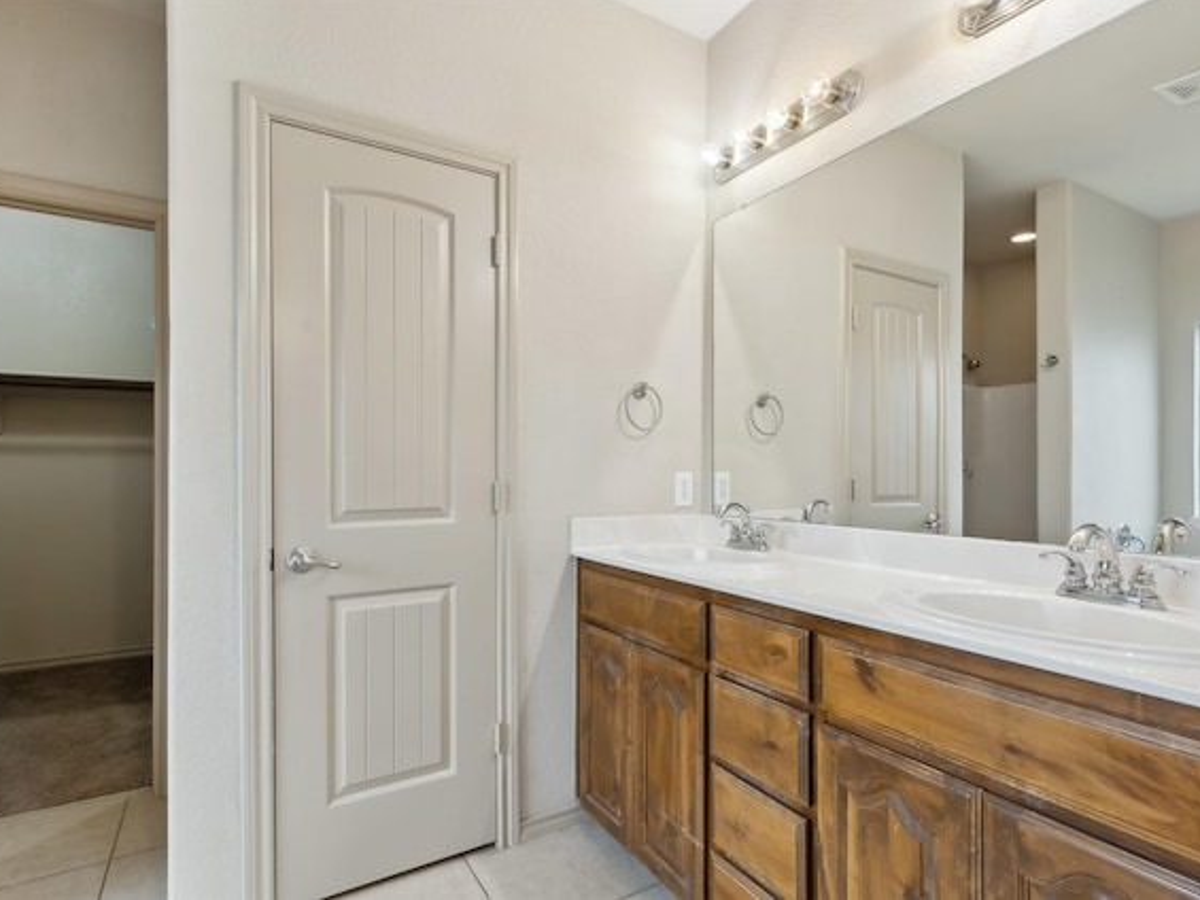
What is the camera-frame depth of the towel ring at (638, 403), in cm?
214.6
